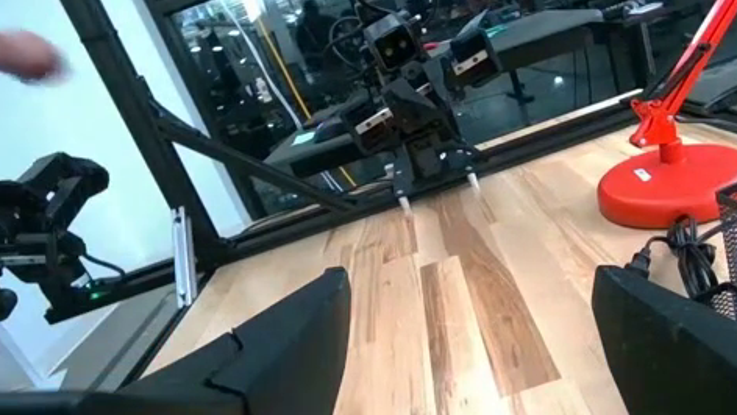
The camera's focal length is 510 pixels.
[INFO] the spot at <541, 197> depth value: 0.609 metres.
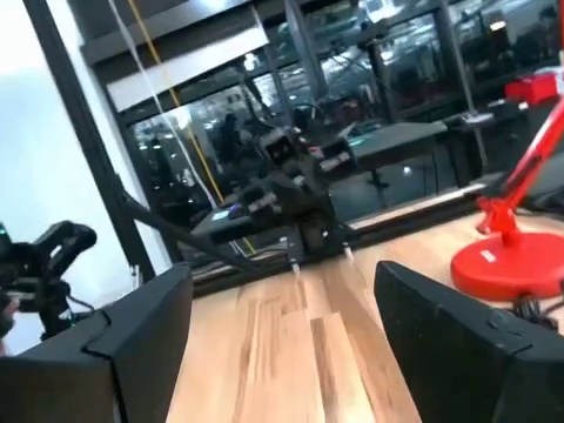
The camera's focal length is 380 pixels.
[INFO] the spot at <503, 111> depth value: 2.386 metres.
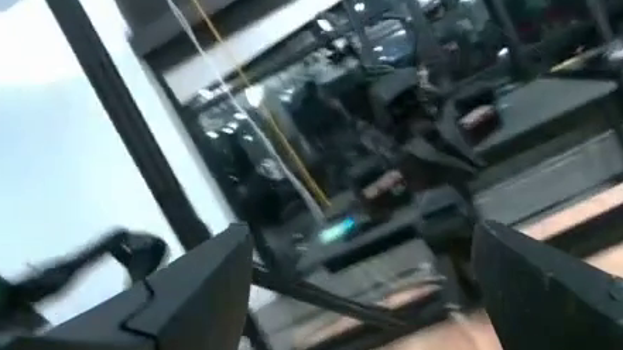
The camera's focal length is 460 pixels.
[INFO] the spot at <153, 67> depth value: 3.720 metres.
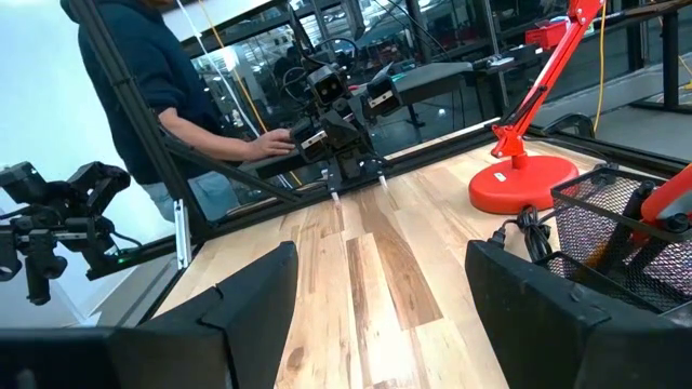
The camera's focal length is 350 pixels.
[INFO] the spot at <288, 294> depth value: 0.092 metres.
